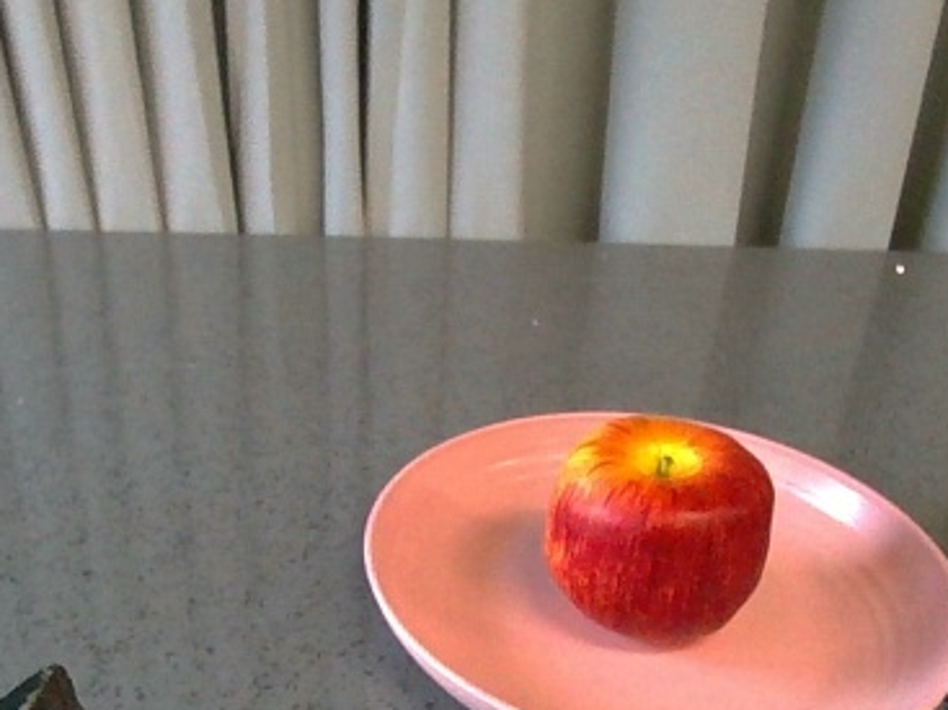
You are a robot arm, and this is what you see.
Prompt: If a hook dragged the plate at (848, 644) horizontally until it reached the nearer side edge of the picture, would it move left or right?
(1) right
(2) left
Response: (1) right

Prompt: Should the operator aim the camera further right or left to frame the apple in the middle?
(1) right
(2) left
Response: (1) right

